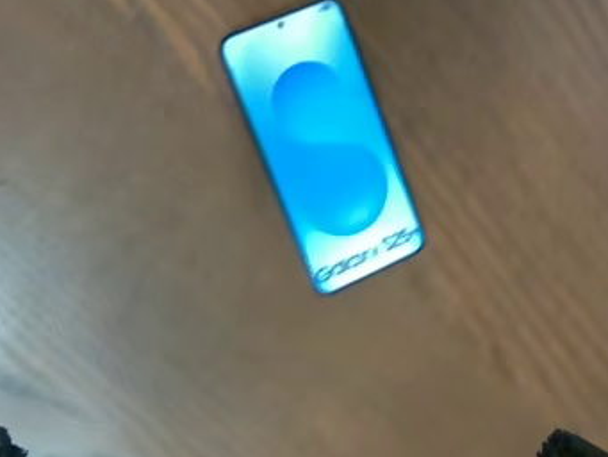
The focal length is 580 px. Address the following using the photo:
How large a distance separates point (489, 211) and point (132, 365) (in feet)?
0.80

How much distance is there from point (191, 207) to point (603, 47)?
0.966ft

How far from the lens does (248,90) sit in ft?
1.06

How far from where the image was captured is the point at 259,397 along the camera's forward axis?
1.135 ft

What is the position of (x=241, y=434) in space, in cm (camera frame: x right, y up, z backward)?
(-3.8, -12.5, -34.5)

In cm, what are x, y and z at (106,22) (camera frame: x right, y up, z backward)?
(-10.4, 10.8, -30.5)

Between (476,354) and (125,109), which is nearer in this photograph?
(125,109)

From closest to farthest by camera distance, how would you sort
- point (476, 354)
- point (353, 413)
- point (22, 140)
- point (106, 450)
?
point (22, 140) < point (106, 450) < point (353, 413) < point (476, 354)

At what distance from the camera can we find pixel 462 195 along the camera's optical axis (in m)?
0.38

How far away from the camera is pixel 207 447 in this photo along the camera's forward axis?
0.34 metres

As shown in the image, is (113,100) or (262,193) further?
(262,193)

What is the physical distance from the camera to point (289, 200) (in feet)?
1.09

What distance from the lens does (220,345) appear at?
33.6 centimetres

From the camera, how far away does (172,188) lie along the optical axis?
32.2cm

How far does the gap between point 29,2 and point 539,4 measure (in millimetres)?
304

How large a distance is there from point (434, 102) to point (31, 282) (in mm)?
258

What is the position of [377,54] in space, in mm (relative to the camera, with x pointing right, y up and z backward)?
(43, 103, -352)

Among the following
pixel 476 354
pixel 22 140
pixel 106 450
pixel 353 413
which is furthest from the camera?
pixel 476 354

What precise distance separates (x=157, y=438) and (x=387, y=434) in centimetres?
14.7

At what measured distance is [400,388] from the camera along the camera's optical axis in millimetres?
374

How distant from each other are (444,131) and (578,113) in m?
0.10

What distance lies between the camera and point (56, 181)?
0.995 ft

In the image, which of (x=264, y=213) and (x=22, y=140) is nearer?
(x=22, y=140)
